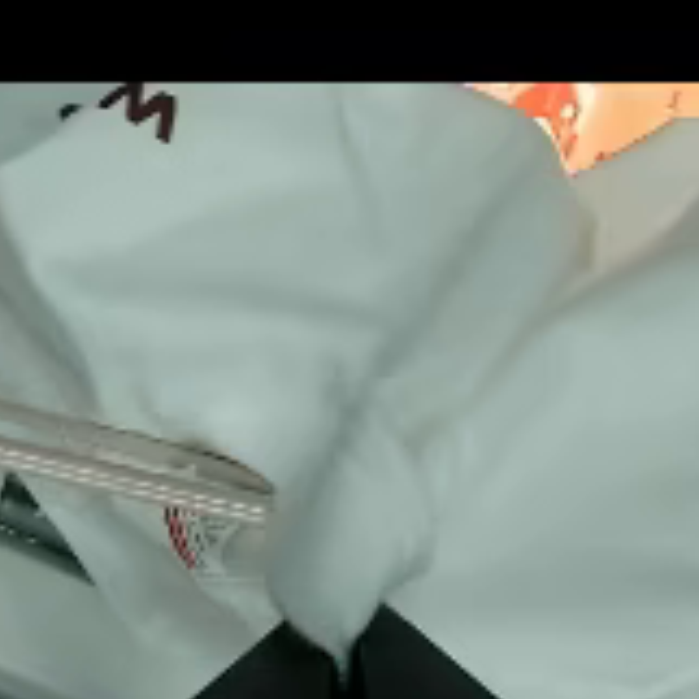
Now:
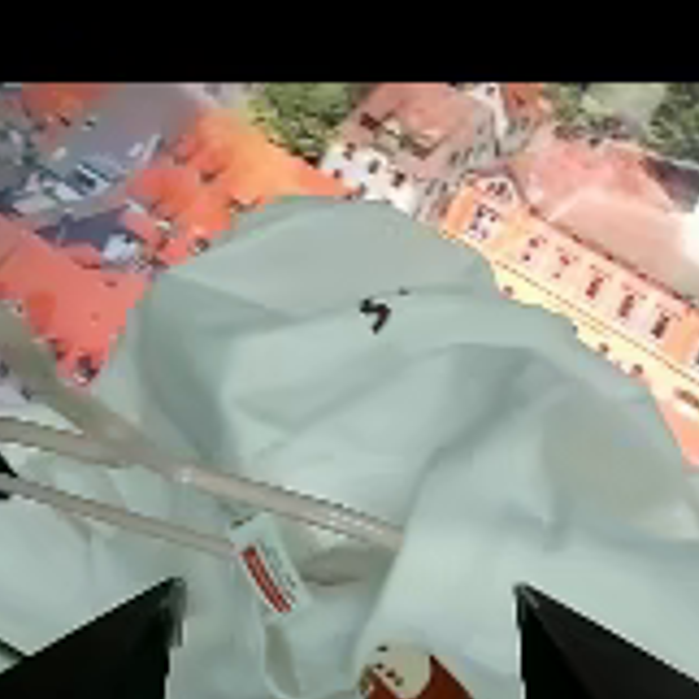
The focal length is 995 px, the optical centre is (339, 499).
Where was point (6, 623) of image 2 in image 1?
out of view
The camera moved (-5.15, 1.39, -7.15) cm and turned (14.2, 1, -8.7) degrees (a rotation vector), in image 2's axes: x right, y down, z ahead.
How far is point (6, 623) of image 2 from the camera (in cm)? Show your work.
Same point in image 1: out of view, so can't triangulate
Depth ≈ 57.1 cm
